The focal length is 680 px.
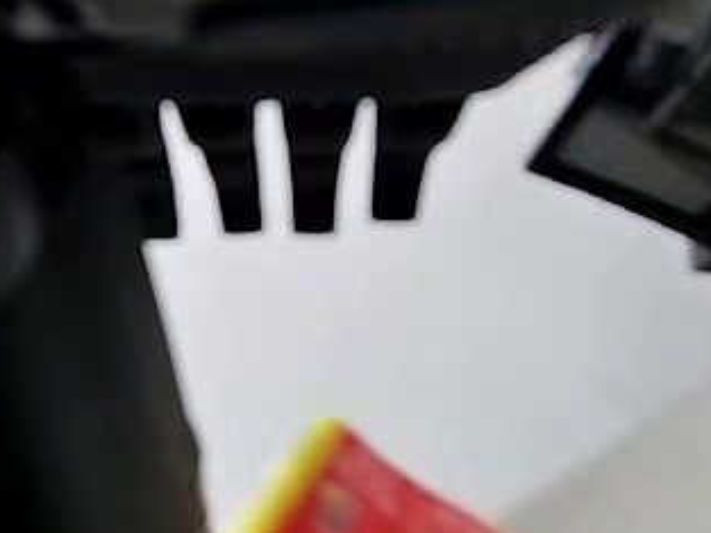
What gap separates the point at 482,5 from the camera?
55mm

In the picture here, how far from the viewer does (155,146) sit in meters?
0.099

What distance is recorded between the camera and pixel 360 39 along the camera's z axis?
60 mm

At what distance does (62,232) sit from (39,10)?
1.8 cm

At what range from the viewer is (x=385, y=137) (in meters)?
0.116

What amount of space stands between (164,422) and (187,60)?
0.037 meters

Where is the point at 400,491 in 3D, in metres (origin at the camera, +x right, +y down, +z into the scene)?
(0.011, 0.057, 0.176)

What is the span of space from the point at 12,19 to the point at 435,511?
15.5cm

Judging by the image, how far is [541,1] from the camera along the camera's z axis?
0.056 meters

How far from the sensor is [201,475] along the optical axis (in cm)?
8.1

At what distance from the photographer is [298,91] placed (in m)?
0.072

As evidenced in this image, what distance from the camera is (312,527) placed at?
16.3 cm

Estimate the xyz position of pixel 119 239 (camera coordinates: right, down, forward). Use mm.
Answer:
(-23, -3, 64)

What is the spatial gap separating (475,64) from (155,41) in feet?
0.102

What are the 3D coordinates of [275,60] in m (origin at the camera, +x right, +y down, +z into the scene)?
(-0.007, -0.019, 0.062)

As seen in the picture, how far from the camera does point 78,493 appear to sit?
62mm
